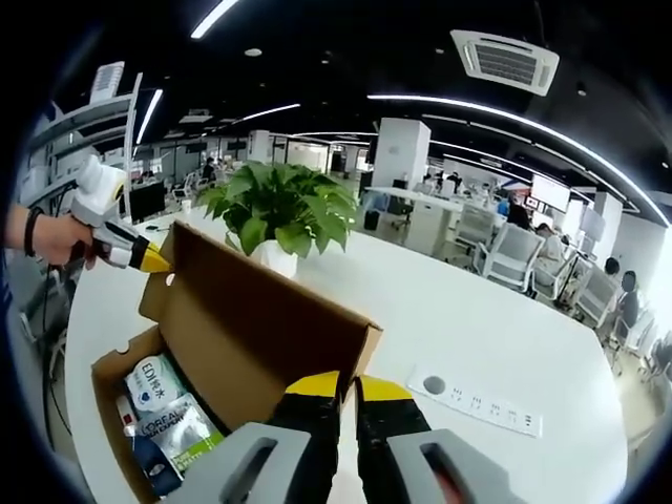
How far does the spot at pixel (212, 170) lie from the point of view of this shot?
4.31 m.

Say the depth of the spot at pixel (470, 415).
0.26 m.

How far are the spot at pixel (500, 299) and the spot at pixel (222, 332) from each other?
0.77 m.

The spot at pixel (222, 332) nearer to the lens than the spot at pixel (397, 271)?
Yes.

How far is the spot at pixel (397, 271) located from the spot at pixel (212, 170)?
5.58 m.

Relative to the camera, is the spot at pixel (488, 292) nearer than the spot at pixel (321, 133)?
Yes.

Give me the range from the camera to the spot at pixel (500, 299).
0.62 m.

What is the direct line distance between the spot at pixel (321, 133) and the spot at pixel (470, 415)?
6.37 m.

